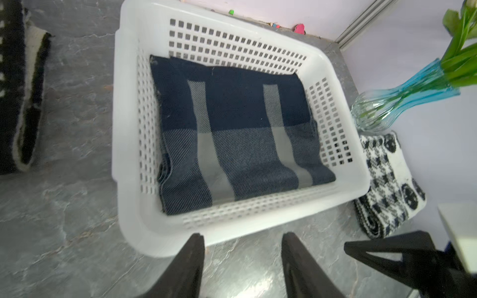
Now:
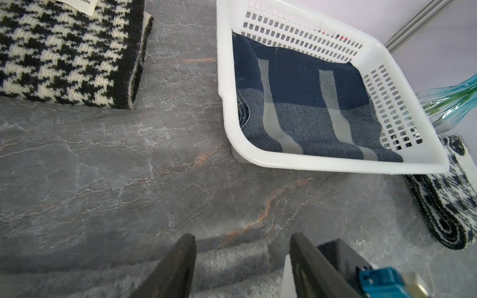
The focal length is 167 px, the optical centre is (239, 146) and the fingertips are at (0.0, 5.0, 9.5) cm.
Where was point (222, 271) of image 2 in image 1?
out of view
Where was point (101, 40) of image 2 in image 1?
out of view
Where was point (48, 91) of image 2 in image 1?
out of view
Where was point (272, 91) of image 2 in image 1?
[210, 117]
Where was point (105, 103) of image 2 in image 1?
out of view
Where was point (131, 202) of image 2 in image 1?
[40, 282]
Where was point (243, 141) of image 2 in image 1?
[141, 236]
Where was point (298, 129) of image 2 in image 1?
[237, 158]
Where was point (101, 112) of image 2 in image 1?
out of view
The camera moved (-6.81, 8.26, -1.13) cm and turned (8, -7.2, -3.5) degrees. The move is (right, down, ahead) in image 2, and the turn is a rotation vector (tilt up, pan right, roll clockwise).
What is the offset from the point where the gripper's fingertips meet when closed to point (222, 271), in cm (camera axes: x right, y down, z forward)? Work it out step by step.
In image 1: out of view, so can't triangulate
Depth by eye ~ 18.9 cm
Right of the camera ~ -1.9 cm
Down from the camera ~ 13.2 cm
From the fingertips = (right, down, depth) - fingertips = (-1.9, 13.2, 18.9) - (0.0, 5.0, 9.5) = (-1.9, 8.2, 9.4) cm
Between the fingers? no
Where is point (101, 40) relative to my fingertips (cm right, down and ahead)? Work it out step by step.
In image 1: out of view, so can't triangulate
Depth by eye ~ 20.5 cm
Right of the camera ~ -16.9 cm
Down from the camera ~ -12.2 cm
From the fingertips = (right, down, depth) - fingertips = (-16.9, -12.2, 20.5) - (0.0, 5.0, 9.5) = (-16.9, -17.2, 11.0) cm
Between the fingers? no
